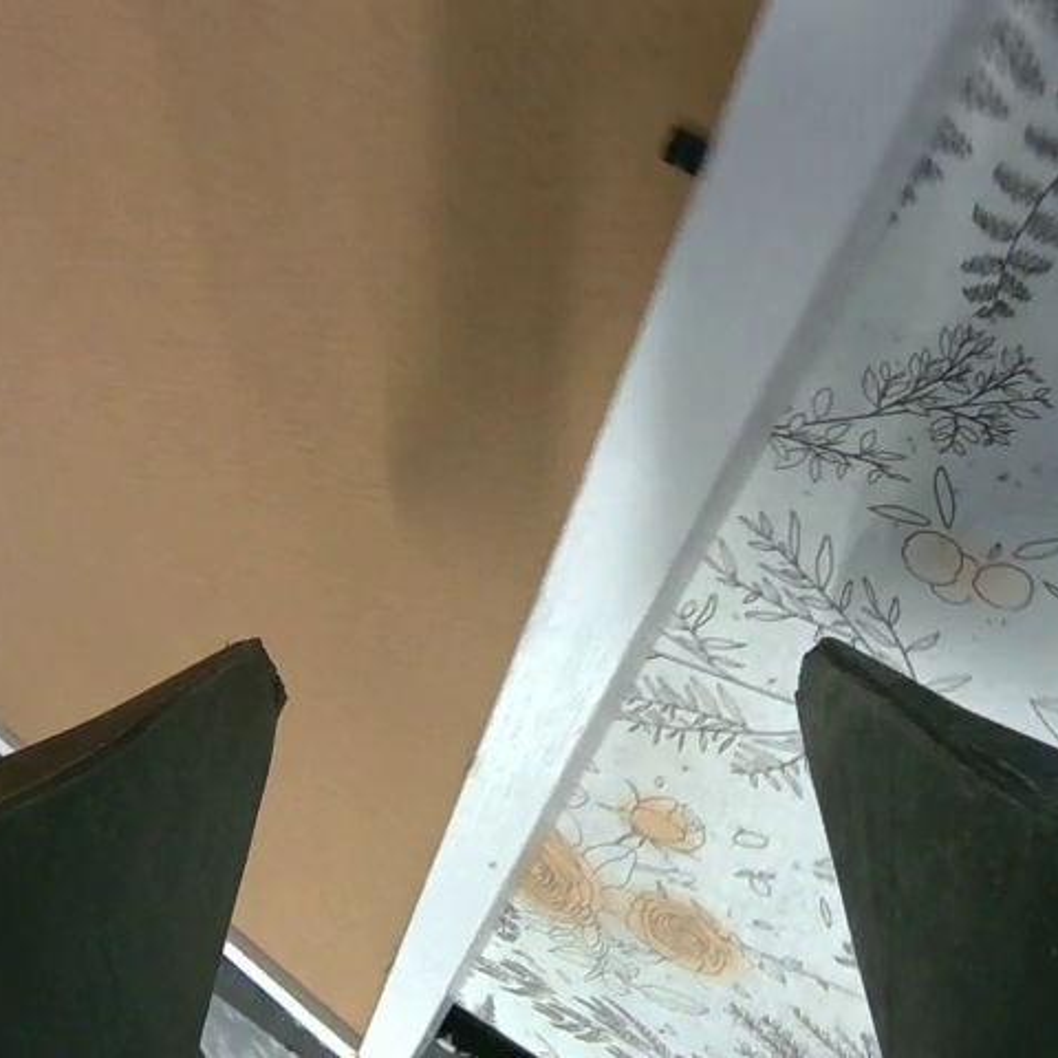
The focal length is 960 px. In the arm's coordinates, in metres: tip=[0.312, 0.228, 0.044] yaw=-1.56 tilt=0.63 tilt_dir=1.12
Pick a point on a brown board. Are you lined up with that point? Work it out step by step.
Brown board: pixel (184, 265)
Spot straight below the gripper: (613, 577)
Gap right in the picture ~ -0.092 m
Gap up in the picture ~ 0.041 m
Picture right, in the arm's axes = (cos(yaw), sin(yaw)) = (cos(-1.56), sin(-1.56)) = (0.011, -1.000)
Picture up, in the arm's axes = (-sin(yaw), cos(yaw)) = (1.000, 0.011)
Move = gap right * picture right + gap up * picture up = -0.092 * (0.011, -1.000) + 0.041 * (1.000, 0.011) = (0.040, 0.092) m
Target = tip + move = (0.312, 0.228) + (0.040, 0.092) = (0.352, 0.320) m
Length of the move = sqrt(0.040**2 + 0.092**2) = 0.100 m
Lined up (within 0.02 m)? 0.100 >= 0.02, so no
